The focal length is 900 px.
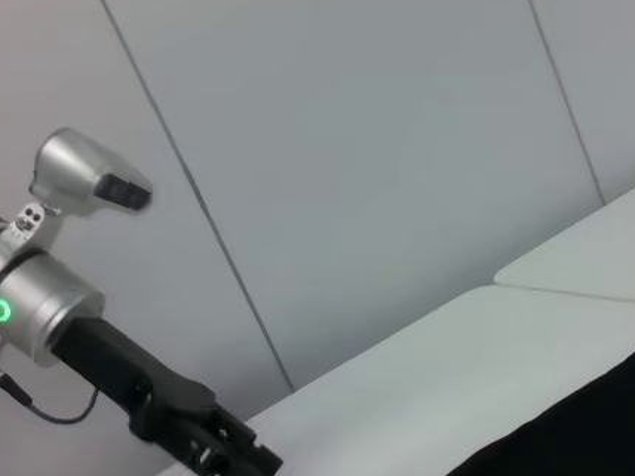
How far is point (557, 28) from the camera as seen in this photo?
91.9 cm

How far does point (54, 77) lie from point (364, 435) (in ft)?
1.28

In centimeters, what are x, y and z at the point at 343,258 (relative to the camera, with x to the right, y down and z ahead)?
(2.5, 2.0, 86.4)

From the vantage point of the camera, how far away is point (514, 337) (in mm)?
708

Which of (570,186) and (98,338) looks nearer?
(98,338)

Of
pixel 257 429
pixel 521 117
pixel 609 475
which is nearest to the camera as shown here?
pixel 609 475

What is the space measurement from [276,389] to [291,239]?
0.473 ft

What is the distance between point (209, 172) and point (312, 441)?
26.6 centimetres

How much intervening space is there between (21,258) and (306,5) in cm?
39.4

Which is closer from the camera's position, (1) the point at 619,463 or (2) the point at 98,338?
(1) the point at 619,463

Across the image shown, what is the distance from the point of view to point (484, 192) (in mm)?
907

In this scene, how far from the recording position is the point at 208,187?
0.81 m

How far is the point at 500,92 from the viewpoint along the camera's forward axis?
2.966ft

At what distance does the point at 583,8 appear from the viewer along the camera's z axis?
92.7 centimetres

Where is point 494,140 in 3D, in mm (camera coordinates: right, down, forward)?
(180, -99, 906)

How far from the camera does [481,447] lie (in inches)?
22.31

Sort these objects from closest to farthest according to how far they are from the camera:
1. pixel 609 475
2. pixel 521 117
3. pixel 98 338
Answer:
1. pixel 609 475
2. pixel 98 338
3. pixel 521 117

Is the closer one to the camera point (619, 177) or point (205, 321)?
point (205, 321)

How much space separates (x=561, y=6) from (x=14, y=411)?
2.139 ft

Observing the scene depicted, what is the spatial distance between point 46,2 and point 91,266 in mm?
223

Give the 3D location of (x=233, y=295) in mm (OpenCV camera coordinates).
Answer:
(-77, 54, 833)

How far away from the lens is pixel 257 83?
2.696 feet

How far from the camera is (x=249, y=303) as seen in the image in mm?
839
